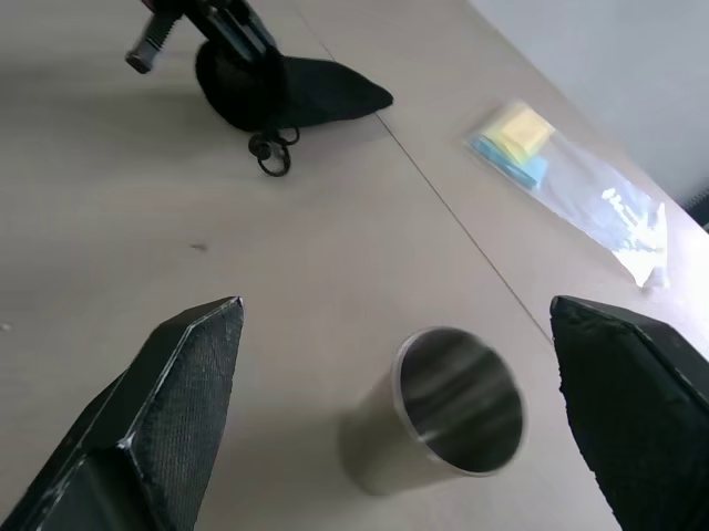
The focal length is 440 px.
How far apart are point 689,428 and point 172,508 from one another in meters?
0.076

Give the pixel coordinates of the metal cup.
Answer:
[443,409]

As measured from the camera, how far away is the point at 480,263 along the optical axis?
343 millimetres

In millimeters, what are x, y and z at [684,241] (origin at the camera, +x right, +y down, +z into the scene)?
(393, -28, 500)

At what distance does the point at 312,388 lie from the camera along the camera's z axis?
0.754 ft

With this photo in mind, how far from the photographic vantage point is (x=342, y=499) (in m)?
0.205

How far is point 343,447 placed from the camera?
21.9 centimetres

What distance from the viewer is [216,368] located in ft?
0.279

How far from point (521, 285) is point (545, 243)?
7.0 cm

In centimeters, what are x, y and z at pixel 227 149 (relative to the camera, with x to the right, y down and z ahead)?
(-8.5, -8.1, 30.1)

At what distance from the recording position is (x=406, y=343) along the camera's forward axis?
19.1 cm

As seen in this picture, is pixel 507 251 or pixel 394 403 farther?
pixel 507 251

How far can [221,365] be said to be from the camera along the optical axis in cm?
8.8

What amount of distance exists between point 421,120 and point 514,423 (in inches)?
12.80

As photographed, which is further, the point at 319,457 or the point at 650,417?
the point at 319,457

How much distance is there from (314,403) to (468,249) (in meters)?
0.187

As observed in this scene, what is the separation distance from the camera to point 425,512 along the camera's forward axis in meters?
0.212

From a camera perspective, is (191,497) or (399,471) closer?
(191,497)
